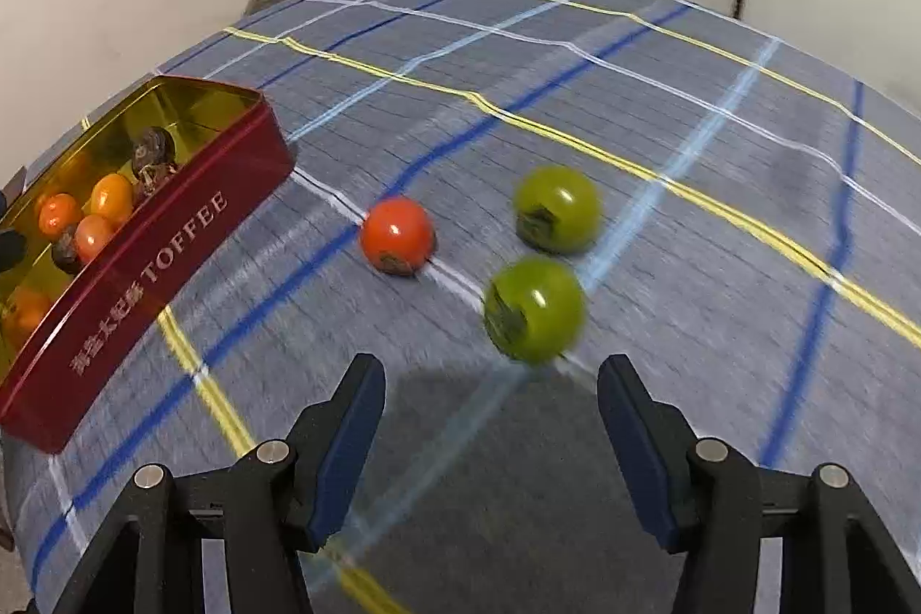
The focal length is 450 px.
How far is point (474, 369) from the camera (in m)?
0.161
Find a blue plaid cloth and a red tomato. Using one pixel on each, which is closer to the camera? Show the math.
Blue plaid cloth: at (748, 191), depth ≈ 21.5 cm
Red tomato: at (396, 236), depth ≈ 17.7 cm
Depths: 17.7 < 21.5
Closer: red tomato
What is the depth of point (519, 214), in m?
0.185
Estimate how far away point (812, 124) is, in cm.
26.0
